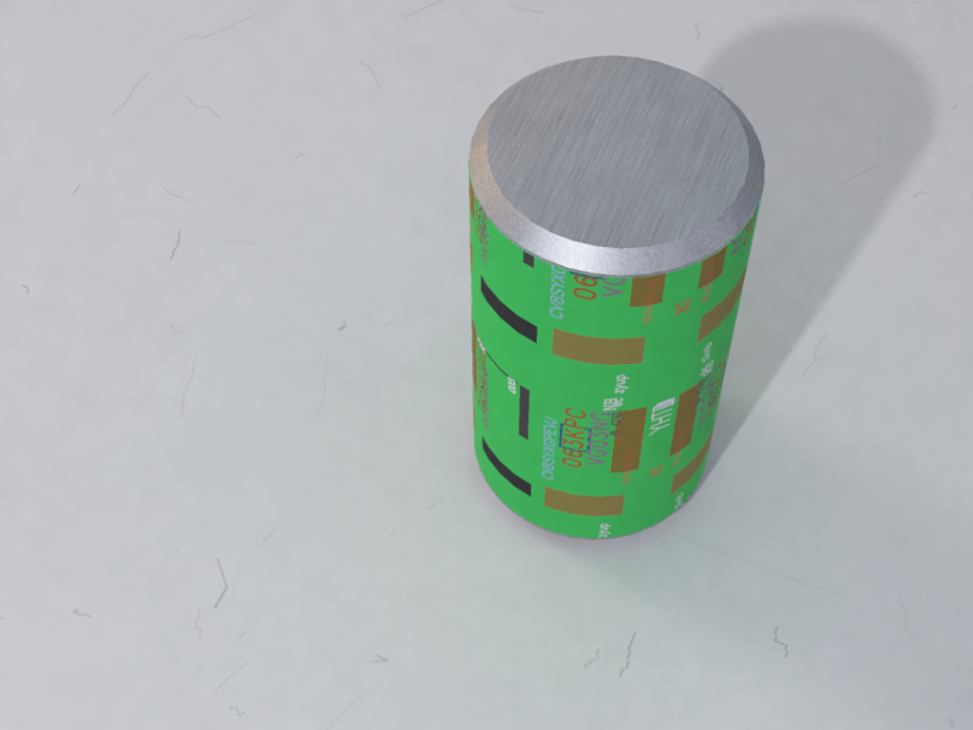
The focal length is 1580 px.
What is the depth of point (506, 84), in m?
0.53
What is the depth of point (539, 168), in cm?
34.7
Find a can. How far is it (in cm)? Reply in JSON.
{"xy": [605, 287], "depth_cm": 33.8}
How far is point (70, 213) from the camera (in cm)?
50.1
